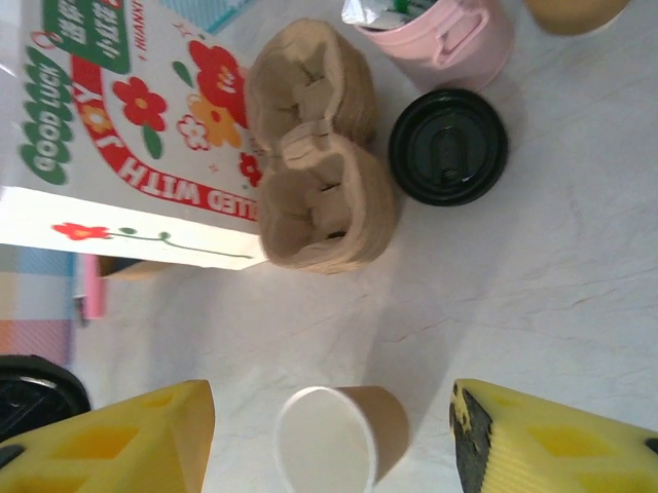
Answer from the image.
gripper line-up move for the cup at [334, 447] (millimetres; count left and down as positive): [-7, 234]
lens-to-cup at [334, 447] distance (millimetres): 345
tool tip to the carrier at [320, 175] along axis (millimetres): 279
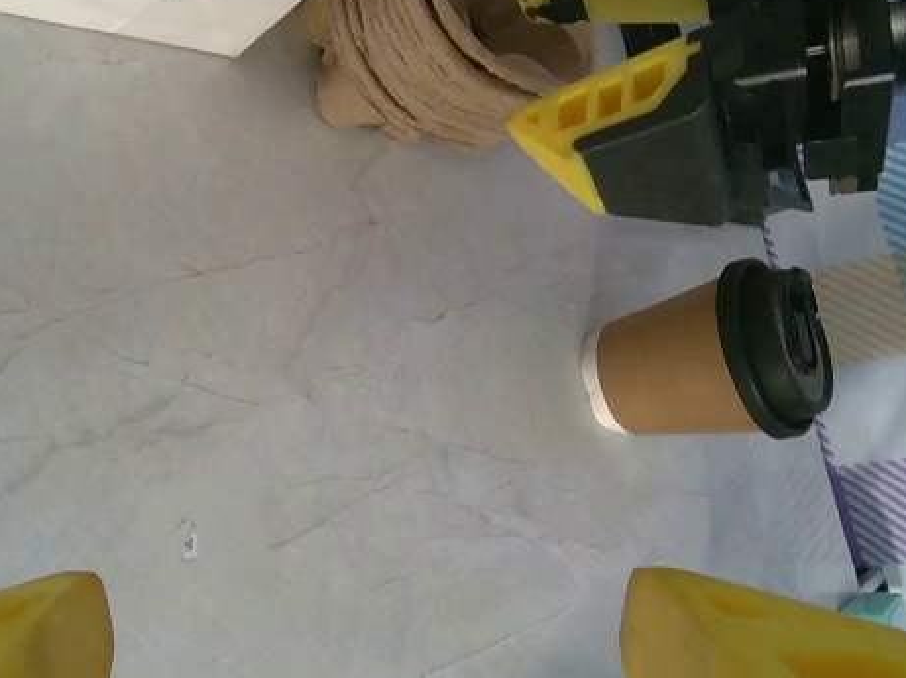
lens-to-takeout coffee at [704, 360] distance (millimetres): 361
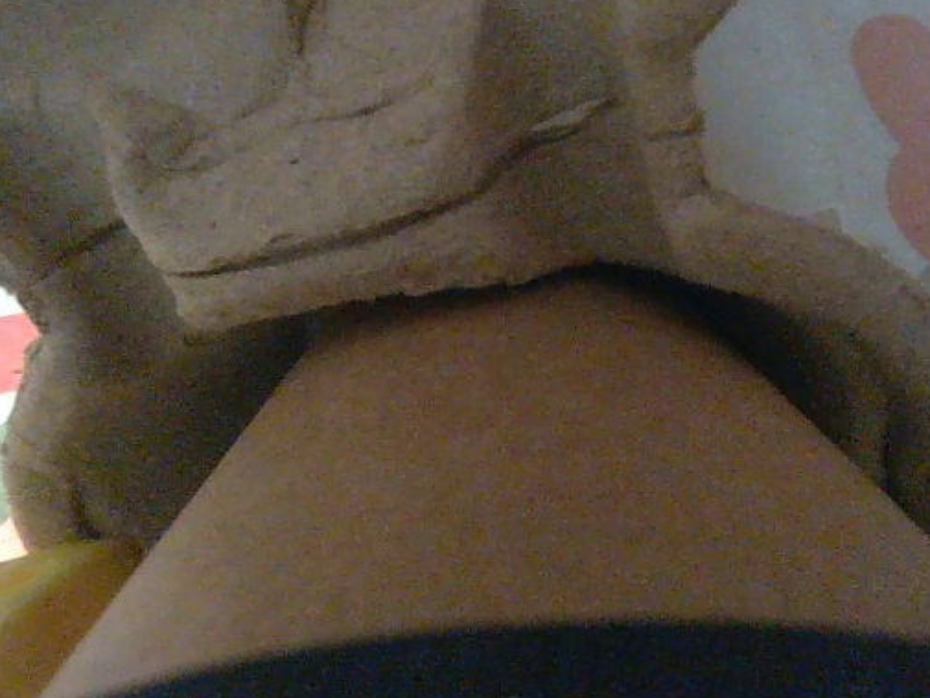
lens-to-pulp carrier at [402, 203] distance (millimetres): 81
